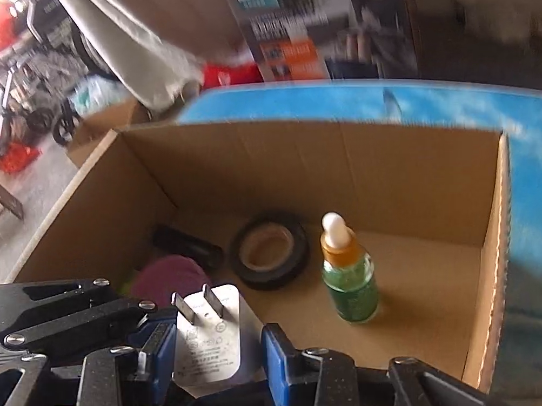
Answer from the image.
depth reading for the box at column 422, row 196:
26.1 centimeters
object width the black tape roll at column 269, row 250:
7.1 centimeters
the black tape roll at column 269, row 250 depth value:
35.4 centimeters
spatial distance the black tape roll at column 269, row 250 to the box at column 422, row 196:
14.2 centimeters
